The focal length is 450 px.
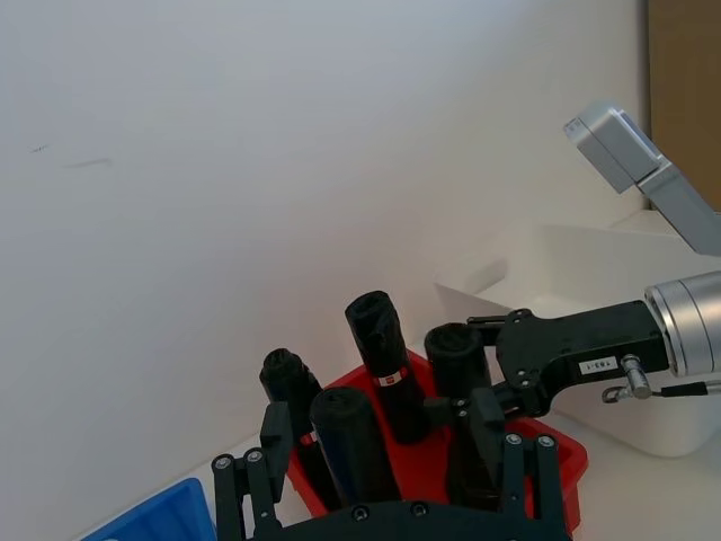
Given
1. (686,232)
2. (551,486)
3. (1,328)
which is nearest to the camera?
(551,486)

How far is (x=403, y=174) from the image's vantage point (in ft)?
1.889

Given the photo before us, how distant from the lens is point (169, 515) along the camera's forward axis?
38.3 centimetres

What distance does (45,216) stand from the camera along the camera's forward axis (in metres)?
0.401

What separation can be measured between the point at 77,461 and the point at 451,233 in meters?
0.517

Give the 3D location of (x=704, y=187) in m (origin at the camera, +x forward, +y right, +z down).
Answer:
(0.726, 0.565, -0.127)

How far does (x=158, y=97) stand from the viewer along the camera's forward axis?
429 millimetres

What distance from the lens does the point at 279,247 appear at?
1.683ft

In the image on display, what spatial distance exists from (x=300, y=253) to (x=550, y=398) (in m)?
0.332

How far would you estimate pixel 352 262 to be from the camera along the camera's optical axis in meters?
0.563

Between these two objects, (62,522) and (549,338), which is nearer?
(549,338)

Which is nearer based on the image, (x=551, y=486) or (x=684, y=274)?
(x=551, y=486)

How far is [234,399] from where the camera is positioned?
1.708 feet

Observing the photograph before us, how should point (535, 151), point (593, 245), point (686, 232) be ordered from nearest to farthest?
point (686, 232), point (593, 245), point (535, 151)

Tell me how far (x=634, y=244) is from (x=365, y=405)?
1.286 ft

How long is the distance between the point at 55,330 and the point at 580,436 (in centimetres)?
50.2

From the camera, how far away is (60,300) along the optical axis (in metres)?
0.416

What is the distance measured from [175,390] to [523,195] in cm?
55.4

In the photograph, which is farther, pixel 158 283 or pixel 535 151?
pixel 535 151

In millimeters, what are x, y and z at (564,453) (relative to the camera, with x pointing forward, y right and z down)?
(319, 146, 137)

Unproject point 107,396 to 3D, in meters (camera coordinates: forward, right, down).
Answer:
(0.451, -0.262, 0.135)

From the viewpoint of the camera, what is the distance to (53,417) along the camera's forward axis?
431mm

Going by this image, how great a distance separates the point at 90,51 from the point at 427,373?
0.438 m
